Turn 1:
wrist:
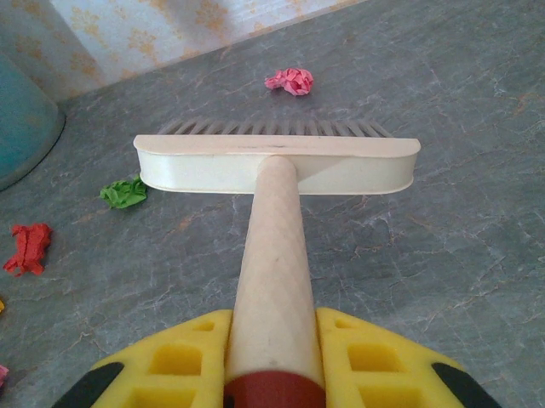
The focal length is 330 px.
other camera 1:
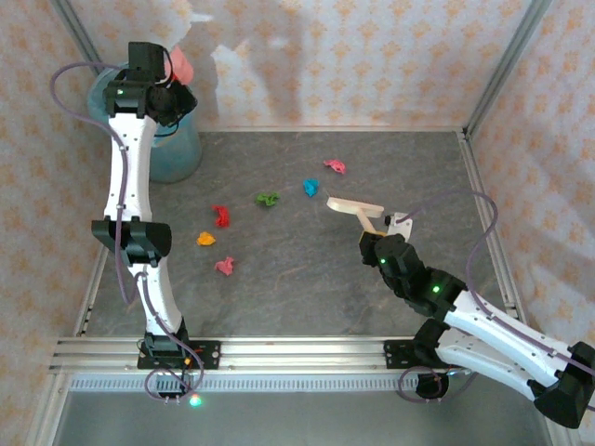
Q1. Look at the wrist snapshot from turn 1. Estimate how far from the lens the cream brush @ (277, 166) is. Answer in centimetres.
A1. It's about 15.9 cm away.

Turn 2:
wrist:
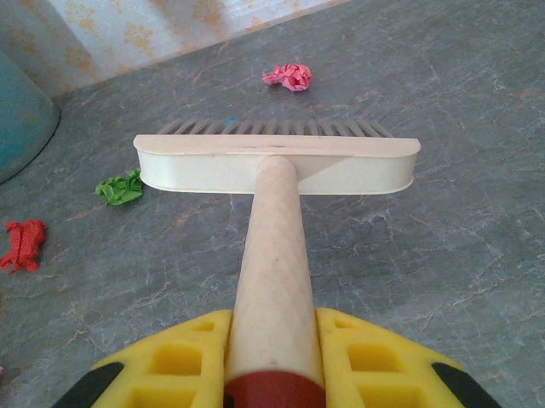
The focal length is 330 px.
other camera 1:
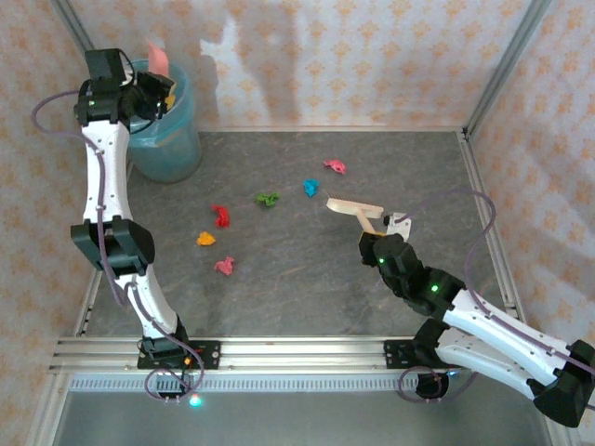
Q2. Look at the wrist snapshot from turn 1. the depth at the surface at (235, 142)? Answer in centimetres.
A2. The camera is 17.5 cm from the surface at (235, 142).

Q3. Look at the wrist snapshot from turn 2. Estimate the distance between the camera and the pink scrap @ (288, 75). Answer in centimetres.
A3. The depth is 39.3 cm.

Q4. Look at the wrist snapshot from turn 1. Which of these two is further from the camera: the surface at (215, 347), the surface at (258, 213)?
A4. Probably the surface at (258, 213).

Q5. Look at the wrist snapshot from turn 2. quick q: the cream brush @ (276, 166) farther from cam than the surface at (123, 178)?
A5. no

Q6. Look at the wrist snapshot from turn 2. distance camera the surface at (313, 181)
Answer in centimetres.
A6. The camera is 17.6 cm from the surface at (313, 181).

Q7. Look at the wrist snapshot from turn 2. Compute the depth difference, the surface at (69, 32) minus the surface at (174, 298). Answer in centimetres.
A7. The surface at (69, 32) sits 27.4 cm further back.

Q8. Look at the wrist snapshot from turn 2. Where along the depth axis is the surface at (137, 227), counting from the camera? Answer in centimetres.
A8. 38.6 cm.

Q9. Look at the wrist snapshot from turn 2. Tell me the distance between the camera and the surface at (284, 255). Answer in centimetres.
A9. It's about 10.2 cm away.

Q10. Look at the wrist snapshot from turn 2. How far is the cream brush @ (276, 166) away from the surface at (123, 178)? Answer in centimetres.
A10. roughly 32.8 cm

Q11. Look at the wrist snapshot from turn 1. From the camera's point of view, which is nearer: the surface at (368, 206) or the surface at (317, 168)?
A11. The surface at (317, 168), it seems.

